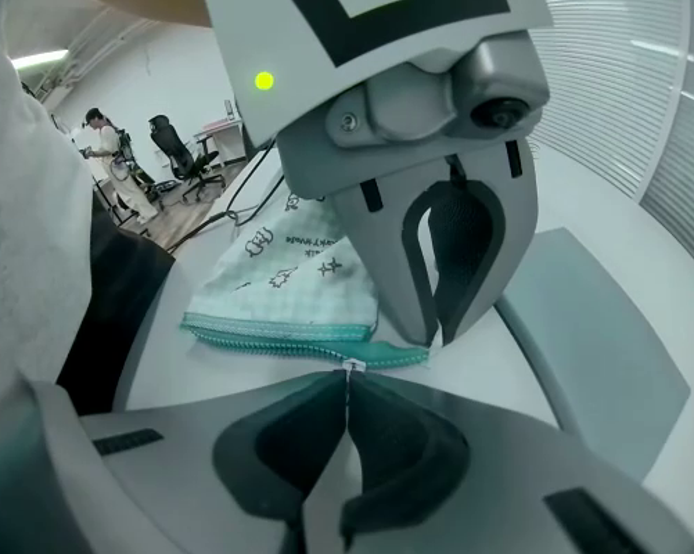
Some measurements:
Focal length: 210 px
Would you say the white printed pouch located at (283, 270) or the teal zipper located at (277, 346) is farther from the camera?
white printed pouch
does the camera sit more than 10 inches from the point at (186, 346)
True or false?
False
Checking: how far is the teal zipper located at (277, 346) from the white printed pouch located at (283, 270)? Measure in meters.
0.056
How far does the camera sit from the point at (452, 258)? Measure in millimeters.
121
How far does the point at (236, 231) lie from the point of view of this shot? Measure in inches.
9.2
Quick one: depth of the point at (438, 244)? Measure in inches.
5.1
